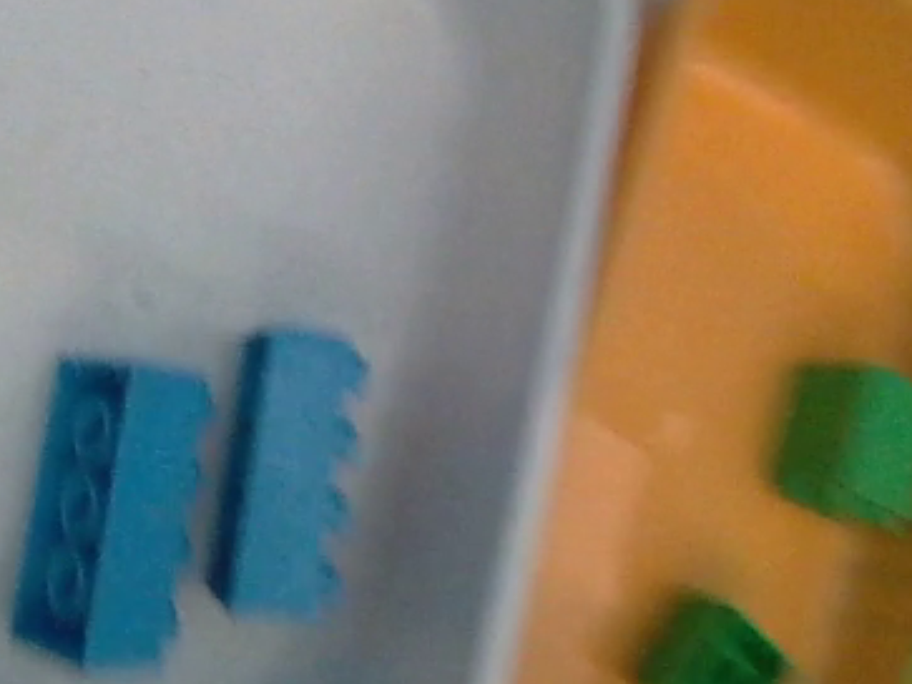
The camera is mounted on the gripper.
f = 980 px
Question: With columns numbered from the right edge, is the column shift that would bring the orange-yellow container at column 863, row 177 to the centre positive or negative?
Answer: positive

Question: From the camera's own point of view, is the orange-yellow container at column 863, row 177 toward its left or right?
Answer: right

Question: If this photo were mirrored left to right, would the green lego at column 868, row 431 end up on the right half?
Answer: no

